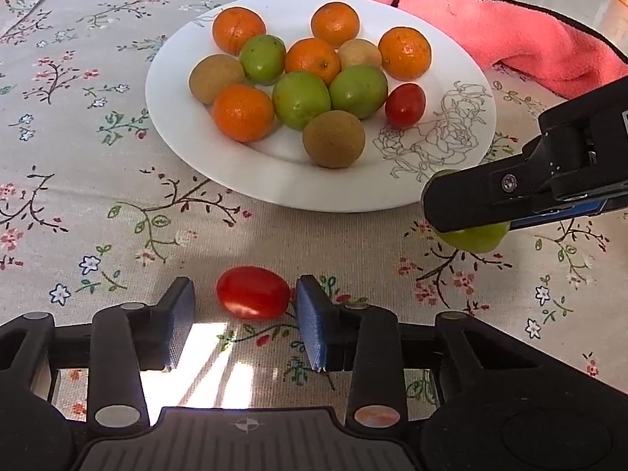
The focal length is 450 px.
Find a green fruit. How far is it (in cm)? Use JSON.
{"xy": [358, 91], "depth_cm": 22.1}
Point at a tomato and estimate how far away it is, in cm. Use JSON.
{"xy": [249, 291], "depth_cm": 15.8}
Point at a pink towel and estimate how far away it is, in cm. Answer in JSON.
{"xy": [549, 48], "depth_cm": 26.6}
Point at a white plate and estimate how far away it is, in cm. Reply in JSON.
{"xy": [391, 174], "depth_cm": 20.2}
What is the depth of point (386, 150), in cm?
22.0
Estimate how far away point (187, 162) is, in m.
0.22
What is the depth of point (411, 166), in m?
0.20
